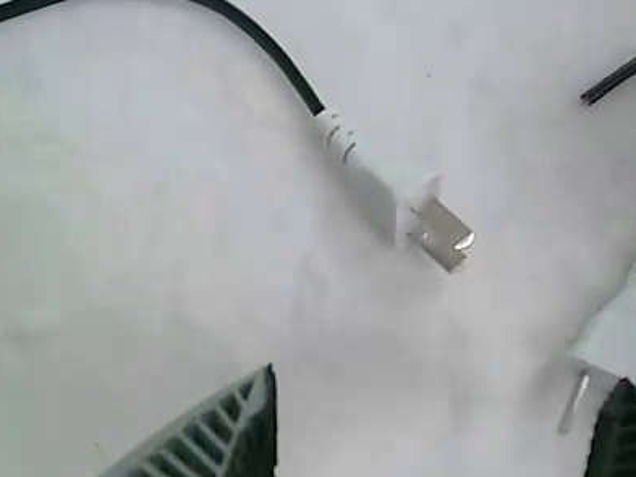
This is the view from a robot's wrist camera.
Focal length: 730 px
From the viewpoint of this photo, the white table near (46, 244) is 19.9 cm away.
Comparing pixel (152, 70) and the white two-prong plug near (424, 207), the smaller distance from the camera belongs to the white two-prong plug near (424, 207).
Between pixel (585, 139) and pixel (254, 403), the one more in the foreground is pixel (254, 403).
